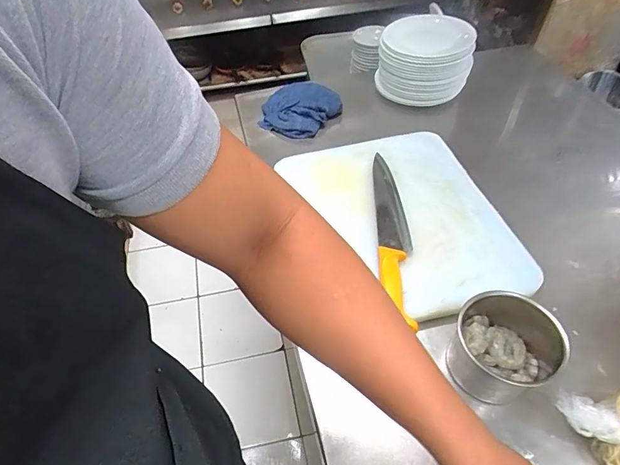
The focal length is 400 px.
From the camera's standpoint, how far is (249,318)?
4.996ft

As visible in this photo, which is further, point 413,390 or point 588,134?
point 588,134

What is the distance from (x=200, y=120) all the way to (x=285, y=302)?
0.527 feet

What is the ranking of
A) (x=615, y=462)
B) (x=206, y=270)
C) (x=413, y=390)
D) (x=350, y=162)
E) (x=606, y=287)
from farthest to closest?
(x=206, y=270) > (x=350, y=162) > (x=606, y=287) > (x=615, y=462) > (x=413, y=390)

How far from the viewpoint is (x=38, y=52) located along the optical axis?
15.6cm

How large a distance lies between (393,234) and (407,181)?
0.138m

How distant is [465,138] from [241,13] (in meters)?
1.587

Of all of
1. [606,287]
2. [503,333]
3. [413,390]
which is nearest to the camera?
[413,390]

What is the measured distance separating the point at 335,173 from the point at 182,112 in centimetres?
54.6

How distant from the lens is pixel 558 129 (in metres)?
0.826

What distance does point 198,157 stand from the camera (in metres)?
0.242

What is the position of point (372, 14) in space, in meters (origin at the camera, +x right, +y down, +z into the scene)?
(0.321, -1.126, 2.137)

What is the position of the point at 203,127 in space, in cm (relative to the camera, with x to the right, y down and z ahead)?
(-6.6, -6.5, 24.8)

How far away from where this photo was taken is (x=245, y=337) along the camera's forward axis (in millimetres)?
1516

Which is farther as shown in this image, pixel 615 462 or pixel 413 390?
pixel 615 462

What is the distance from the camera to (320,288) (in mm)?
317

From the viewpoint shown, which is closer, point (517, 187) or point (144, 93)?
point (144, 93)

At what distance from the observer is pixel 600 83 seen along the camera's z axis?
59.26 inches

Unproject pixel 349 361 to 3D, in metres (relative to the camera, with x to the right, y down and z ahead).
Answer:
(0.032, 0.107, 0.332)

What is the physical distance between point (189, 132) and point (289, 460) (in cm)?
128.0

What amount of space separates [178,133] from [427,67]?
756mm

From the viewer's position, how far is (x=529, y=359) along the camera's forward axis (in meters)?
0.519

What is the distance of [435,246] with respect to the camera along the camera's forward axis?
2.120 feet
